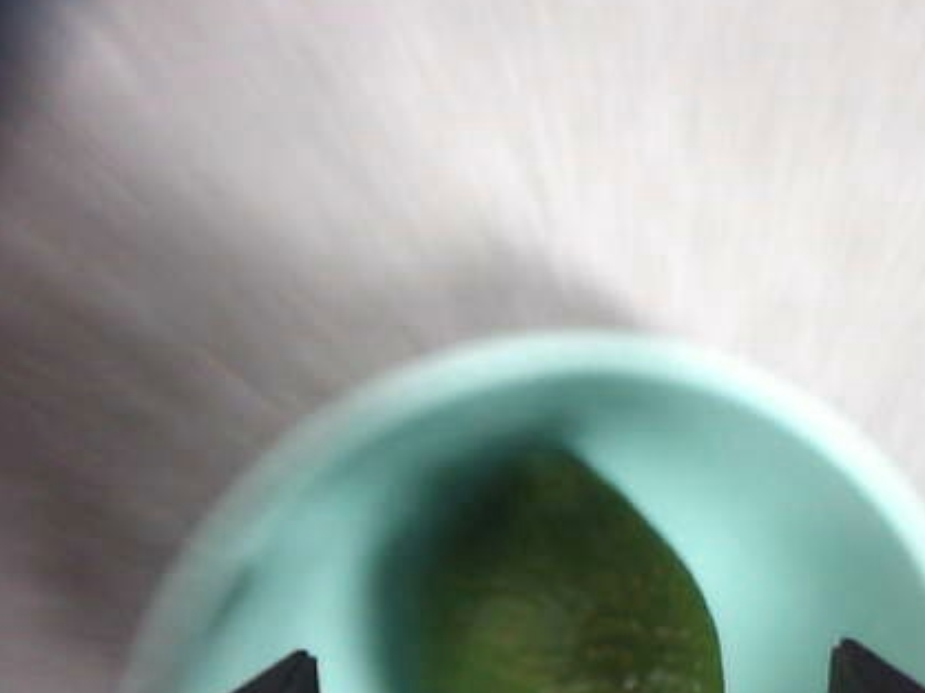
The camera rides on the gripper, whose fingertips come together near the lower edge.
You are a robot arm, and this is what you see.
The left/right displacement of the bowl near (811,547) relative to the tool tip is four centimetres to the right.
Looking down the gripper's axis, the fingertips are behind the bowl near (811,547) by four centimetres.
